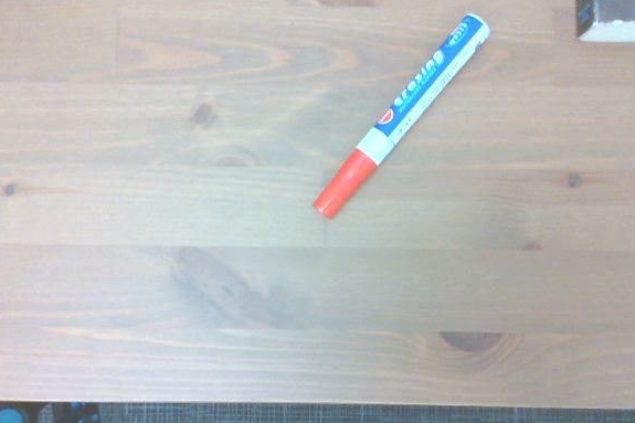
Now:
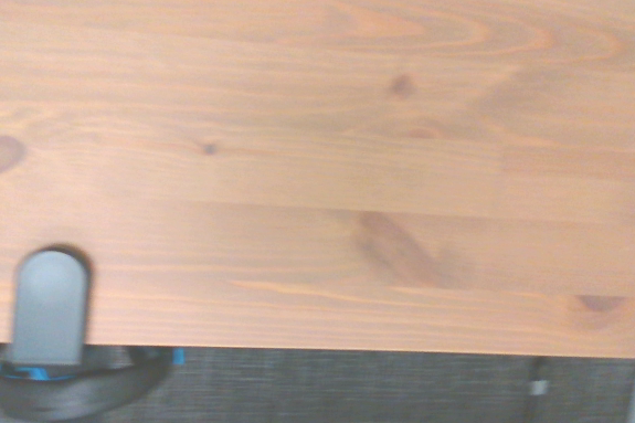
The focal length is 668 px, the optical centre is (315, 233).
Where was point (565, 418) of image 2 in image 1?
out of view
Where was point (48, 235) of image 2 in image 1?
out of view
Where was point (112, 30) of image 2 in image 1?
out of view
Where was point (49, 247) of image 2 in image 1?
out of view
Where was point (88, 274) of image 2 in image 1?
out of view
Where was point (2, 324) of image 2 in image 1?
out of view
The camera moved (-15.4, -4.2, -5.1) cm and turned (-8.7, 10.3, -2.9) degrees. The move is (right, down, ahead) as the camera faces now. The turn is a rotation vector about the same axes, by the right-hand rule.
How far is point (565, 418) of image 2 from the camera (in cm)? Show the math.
Match in image 1: out of view, so can't triangulate
Depth by eye ≈ 118.1 cm
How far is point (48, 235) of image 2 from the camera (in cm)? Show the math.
Match in image 1: out of view, so can't triangulate
Depth by eye ≈ 37.1 cm
